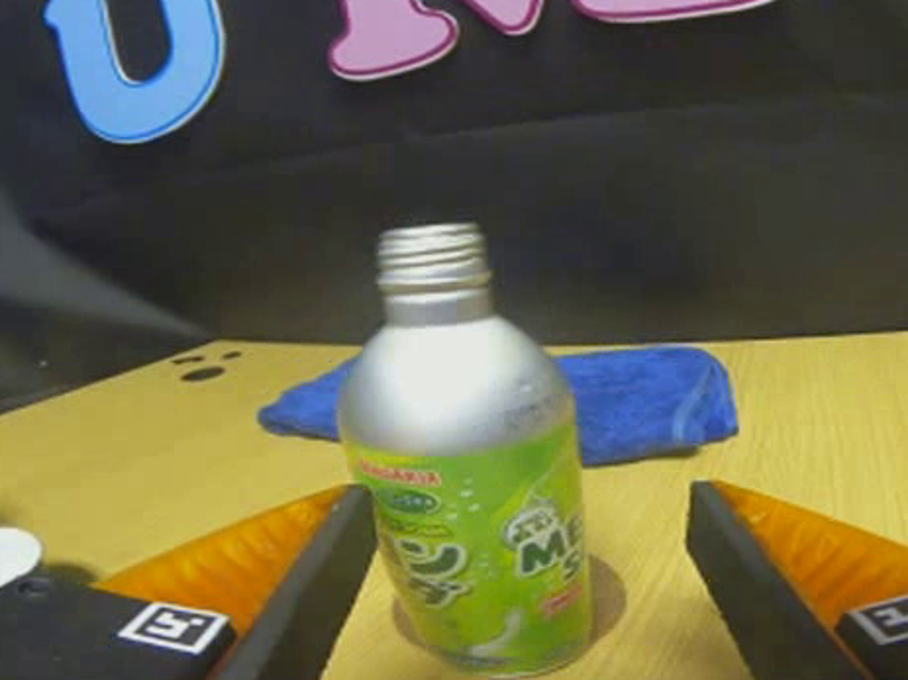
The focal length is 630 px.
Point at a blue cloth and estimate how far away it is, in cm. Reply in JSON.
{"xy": [654, 402], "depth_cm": 37.4}
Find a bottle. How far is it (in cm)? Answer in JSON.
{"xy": [454, 402], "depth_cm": 14.7}
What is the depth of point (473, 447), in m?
0.15
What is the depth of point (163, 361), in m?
0.69
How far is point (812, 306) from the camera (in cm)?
48.9
